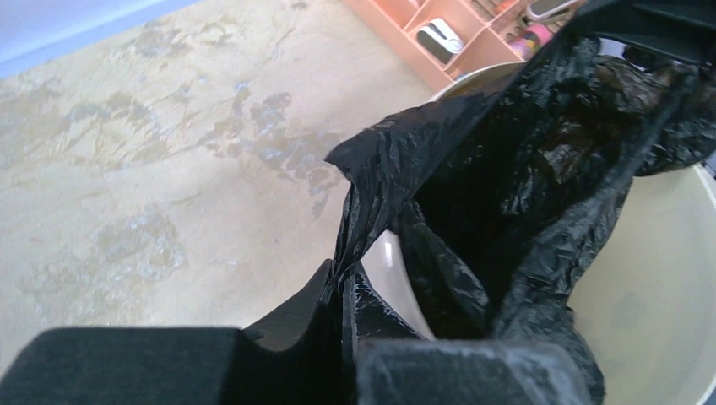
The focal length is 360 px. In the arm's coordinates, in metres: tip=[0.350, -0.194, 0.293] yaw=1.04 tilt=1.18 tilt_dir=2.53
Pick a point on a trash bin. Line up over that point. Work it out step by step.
Trash bin: pixel (642, 301)
Where the gripper would land: (344, 267)
Offset right in the image ≈ 0.246 m
Offset up in the image ≈ -0.002 m
Image right, in the arm's axes = (cos(yaw), sin(yaw)) = (cos(1.04), sin(1.04)) = (0.506, 0.862)
Image up, in the arm's axes = (-sin(yaw), cos(yaw)) = (-0.862, 0.506)
Move = offset right * image right + offset up * image up = 0.246 * (0.506, 0.862) + (-0.002) * (-0.862, 0.506) = (0.126, 0.211) m
Goal = tip + move = (0.350, -0.194) + (0.126, 0.211) = (0.476, 0.017) m
Length of the move = sqrt(0.126^2 + 0.211^2) = 0.246 m
Lined up before moving (within 0.02 m)? 0.246 >= 0.02, so no
